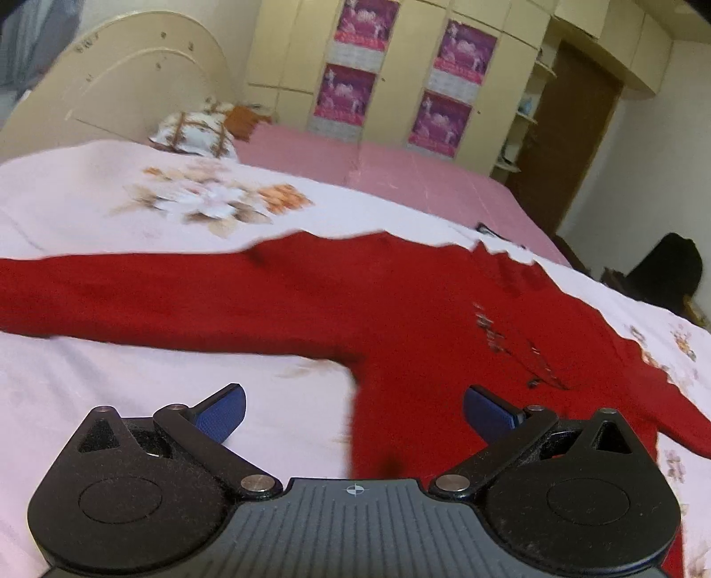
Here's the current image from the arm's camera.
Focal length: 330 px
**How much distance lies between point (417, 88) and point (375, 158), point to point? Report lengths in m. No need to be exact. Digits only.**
1.1

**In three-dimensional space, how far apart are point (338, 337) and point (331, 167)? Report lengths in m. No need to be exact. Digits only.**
1.3

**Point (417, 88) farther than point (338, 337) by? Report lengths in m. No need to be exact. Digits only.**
1.8

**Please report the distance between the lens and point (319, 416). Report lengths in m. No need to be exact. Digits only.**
0.2

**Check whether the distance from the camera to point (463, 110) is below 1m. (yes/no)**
No

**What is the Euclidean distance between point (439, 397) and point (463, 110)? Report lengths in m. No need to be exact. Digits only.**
2.5

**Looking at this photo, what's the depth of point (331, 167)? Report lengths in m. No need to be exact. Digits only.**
1.4

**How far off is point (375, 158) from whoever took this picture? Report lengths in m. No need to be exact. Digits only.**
1.5

